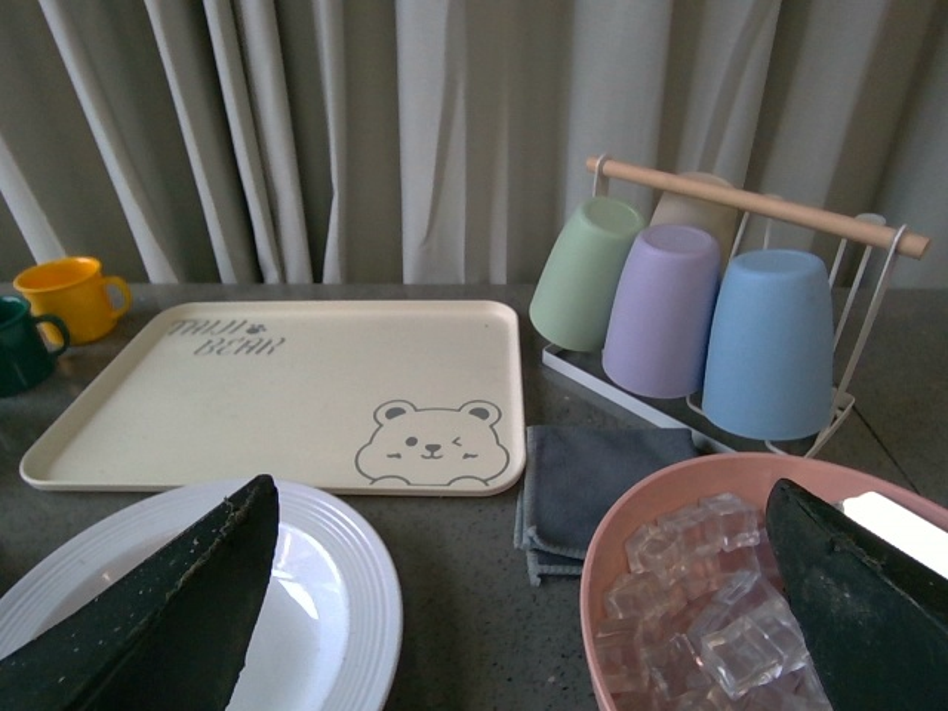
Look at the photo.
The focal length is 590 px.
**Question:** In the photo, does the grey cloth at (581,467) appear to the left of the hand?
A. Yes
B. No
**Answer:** B

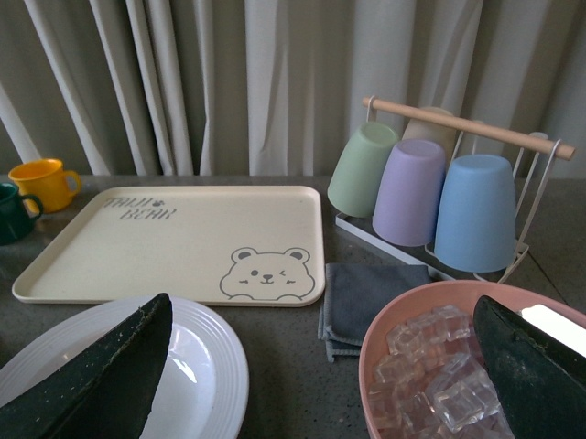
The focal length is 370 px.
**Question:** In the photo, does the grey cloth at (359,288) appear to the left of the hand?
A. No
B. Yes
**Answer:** A

